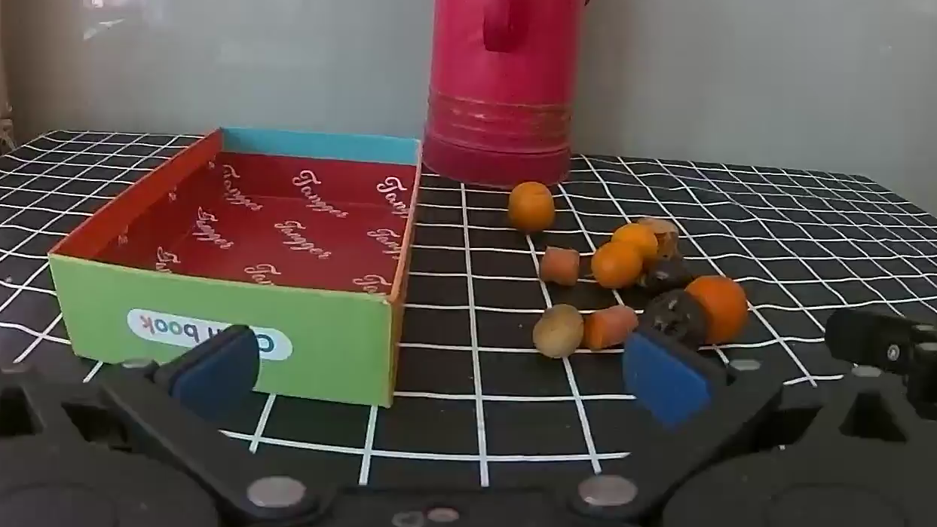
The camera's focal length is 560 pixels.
<question>Does the small potato measure wider than 4 cm?
[a] Yes
[b] No</question>
<answer>b</answer>
<question>Pick farther or closer: relative to the camera, which way must the small potato move to reach the tall red thermos?
[a] closer
[b] farther</question>
<answer>b</answer>
<question>The tall red thermos won't move. To reach it, does the small potato go up or down in the image?
[a] up
[b] down</question>
<answer>a</answer>
